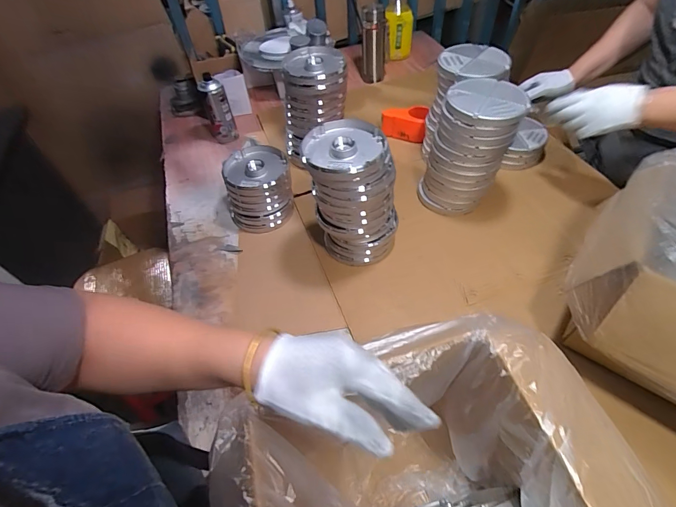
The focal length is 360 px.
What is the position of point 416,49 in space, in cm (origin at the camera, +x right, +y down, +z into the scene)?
(27.2, -70.7, 125.8)

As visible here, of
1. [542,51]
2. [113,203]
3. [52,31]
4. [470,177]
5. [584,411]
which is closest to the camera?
[584,411]

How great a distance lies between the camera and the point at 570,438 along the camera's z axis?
1.040 feet

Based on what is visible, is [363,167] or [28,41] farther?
[28,41]

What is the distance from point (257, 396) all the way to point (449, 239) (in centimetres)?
56.8

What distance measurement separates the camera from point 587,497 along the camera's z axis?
0.950 feet

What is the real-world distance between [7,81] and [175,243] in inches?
31.83

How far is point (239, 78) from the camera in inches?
38.22

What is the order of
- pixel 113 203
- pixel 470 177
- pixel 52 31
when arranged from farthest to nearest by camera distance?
pixel 113 203
pixel 52 31
pixel 470 177

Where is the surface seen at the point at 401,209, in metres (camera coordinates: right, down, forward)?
(0.133, -0.093, 0.768)

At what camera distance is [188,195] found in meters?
0.852

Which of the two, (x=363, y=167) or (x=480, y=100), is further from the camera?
(x=480, y=100)

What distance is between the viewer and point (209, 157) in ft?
3.040

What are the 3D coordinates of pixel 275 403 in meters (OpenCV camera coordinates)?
(-0.046, 0.109, 0.265)

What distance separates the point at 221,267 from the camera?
2.384ft

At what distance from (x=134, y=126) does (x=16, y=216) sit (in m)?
0.437

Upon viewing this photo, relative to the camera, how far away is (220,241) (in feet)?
2.509

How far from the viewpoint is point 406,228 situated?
75.4 centimetres

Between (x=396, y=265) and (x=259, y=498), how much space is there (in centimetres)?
47.3

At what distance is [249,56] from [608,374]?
1.093 m

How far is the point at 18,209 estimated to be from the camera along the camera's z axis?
1.051m

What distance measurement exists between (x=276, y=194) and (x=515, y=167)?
1.748ft

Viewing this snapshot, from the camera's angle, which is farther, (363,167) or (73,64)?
(73,64)
